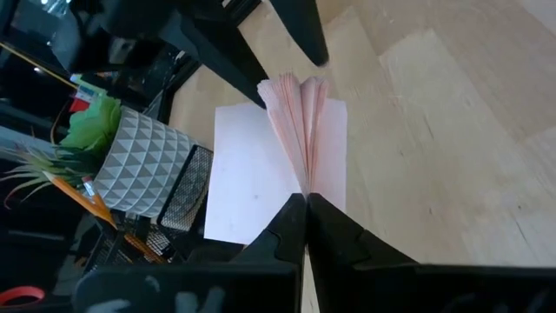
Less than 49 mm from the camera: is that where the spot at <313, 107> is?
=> No.
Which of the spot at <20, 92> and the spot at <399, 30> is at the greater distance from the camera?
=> spot at <20, 92>
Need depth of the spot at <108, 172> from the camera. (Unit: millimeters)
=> 315
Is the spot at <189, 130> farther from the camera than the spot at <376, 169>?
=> Yes.
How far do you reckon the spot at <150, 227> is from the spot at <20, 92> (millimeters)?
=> 4250
